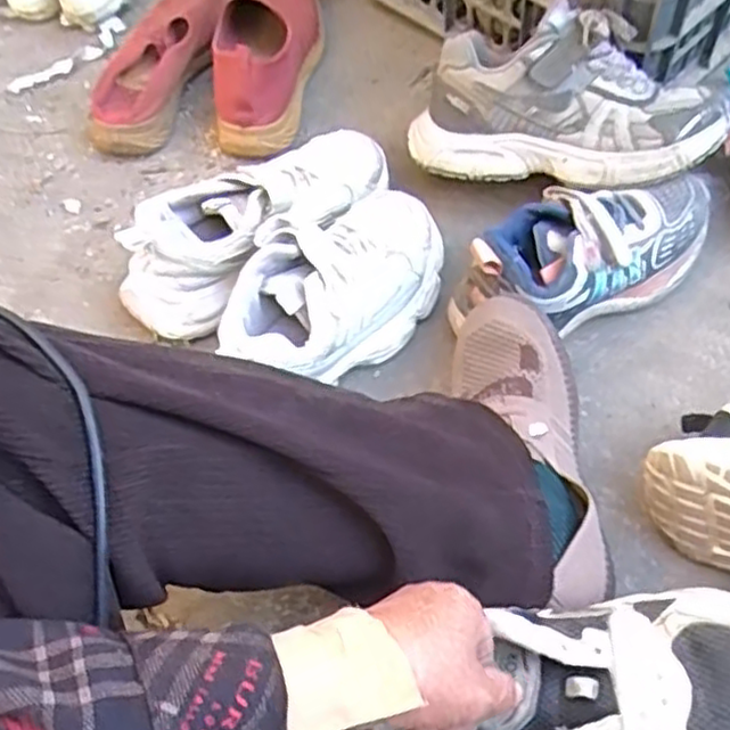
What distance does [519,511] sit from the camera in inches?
16.55

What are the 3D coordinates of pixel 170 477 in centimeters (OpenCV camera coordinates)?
(-8.5, 5.0, 34.6)

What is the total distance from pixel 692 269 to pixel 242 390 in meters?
0.393

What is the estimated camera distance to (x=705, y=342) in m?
0.587

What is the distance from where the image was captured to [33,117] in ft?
2.653

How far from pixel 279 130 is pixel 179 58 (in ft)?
0.391

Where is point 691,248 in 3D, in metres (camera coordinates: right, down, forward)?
(0.250, -0.089, 0.599)

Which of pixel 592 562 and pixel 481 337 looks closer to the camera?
pixel 592 562

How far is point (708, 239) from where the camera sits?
61.9 cm

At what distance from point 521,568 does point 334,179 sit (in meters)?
0.354

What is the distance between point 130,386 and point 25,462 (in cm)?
5.5

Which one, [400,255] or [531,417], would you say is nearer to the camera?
[531,417]

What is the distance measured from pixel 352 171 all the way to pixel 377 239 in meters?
0.070

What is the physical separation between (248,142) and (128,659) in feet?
1.796

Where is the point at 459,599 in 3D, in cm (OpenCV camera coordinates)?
(4.3, 10.6, 34.9)

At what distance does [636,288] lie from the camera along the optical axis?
594mm

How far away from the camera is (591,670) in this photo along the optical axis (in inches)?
15.21

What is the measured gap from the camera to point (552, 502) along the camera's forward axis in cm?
44.2

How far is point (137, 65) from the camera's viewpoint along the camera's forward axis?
0.772m

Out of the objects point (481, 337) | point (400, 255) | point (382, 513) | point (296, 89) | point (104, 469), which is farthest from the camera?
point (296, 89)

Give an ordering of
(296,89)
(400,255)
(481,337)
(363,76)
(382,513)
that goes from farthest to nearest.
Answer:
(363,76) > (296,89) > (400,255) > (481,337) > (382,513)

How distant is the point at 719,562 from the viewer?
19.03 inches

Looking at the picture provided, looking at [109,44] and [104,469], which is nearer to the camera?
[104,469]
